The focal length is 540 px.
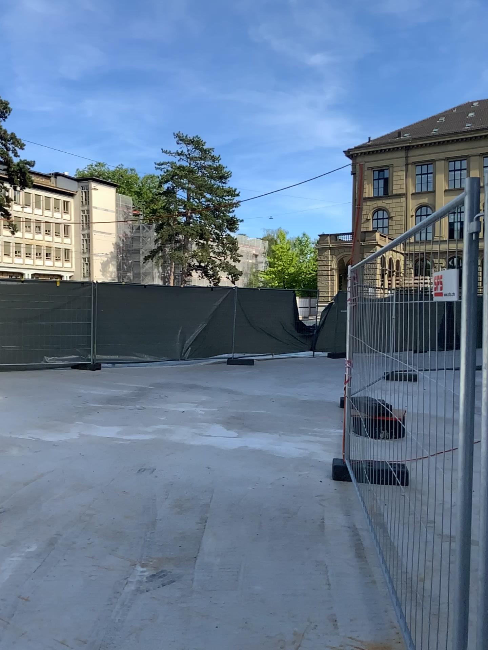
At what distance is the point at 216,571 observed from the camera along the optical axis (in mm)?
3230

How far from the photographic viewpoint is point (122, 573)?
318cm

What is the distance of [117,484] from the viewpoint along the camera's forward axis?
4.61 m

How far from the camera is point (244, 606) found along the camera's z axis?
2.87 metres

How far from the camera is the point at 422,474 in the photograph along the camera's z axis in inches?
127

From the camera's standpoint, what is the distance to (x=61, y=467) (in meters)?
4.97

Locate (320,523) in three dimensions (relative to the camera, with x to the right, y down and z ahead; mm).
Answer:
(566, 1504, 3951)

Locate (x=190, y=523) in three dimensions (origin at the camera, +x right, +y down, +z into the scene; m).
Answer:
(-0.38, 1.49, 3.92)

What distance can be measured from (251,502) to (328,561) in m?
1.10

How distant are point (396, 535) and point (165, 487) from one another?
1.95 m

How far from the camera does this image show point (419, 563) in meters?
3.24

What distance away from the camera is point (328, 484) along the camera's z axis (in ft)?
15.7

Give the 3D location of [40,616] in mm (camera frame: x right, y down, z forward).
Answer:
(-1026, 1519, 2738)

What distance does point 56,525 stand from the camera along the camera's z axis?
3824mm
